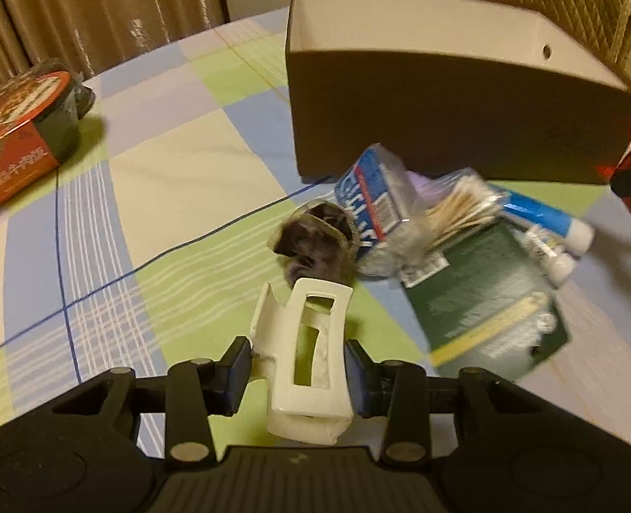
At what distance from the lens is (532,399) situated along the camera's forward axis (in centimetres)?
7.4

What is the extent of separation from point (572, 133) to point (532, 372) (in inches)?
8.05

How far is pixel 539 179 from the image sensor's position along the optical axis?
30.1cm

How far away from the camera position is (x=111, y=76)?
1.612 feet

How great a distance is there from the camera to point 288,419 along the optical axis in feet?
0.421

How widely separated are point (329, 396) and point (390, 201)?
13.8 centimetres

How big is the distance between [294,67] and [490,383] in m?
0.220

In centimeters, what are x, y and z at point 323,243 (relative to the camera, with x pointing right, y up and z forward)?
(0.5, 0.8, 22.4)

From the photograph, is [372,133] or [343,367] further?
[372,133]

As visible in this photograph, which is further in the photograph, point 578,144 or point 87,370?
point 578,144

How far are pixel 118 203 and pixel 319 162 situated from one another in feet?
0.643

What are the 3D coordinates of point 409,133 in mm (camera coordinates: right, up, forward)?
(73, 95, 270)

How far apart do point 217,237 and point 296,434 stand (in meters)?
0.195

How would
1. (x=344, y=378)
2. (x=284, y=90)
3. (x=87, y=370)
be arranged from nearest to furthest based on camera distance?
1. (x=344, y=378)
2. (x=87, y=370)
3. (x=284, y=90)

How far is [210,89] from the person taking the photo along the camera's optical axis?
0.426 m

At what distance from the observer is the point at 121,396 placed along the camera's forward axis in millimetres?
76

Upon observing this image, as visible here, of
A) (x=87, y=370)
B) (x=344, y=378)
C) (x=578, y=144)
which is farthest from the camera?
(x=578, y=144)

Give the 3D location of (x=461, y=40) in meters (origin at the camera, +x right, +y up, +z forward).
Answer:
(0.199, 0.290, 0.410)

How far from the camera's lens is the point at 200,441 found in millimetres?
63

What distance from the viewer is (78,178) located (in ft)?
1.132

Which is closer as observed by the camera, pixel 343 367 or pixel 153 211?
pixel 343 367

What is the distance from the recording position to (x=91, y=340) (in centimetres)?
23.8

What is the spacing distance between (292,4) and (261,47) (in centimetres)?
19.1
